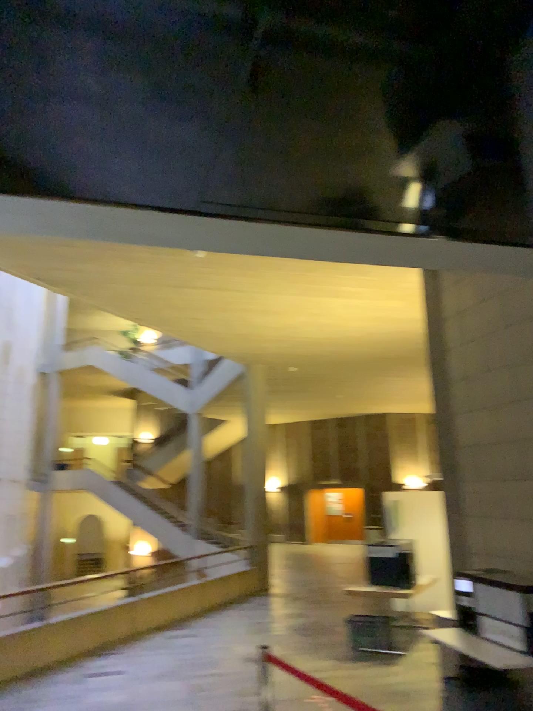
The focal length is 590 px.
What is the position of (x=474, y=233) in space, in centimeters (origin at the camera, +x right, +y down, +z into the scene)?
(88, -48, 246)

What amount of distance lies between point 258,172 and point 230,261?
669mm

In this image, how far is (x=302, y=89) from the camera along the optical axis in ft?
5.04

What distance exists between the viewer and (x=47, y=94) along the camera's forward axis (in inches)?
59.5

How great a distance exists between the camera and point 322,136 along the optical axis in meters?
1.73

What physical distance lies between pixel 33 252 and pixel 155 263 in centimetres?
51

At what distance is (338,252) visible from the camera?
2516mm

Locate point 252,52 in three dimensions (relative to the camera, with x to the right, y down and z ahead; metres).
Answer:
(-0.03, -0.71, 1.43)

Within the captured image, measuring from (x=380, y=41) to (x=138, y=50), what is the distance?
567 millimetres

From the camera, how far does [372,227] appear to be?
7.79 feet

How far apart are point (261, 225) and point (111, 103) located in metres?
0.89

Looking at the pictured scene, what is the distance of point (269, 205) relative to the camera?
7.26ft

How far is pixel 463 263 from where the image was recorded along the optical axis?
2553 millimetres

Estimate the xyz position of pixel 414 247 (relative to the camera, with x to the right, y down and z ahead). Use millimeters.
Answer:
(633, -429, 2516)

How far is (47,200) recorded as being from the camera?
2082mm

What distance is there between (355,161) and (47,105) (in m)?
0.91

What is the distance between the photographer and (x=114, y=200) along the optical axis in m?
2.08
